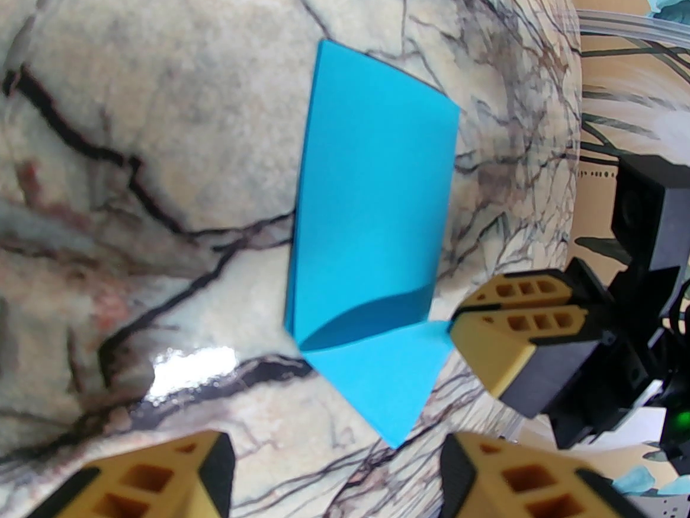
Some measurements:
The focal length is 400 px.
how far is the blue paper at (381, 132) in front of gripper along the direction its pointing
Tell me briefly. Close to 3.5 in.
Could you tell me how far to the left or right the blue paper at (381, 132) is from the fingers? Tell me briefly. Probably 1.0 in to the right.
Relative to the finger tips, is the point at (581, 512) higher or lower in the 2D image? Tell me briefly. In the 2D image, the point at (581, 512) appears lower than the finger tips.
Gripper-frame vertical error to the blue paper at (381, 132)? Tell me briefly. I'd say 2.3 in up.
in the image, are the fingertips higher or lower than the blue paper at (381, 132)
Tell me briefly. In the image, the fingertips appear lower than the blue paper at (381, 132).
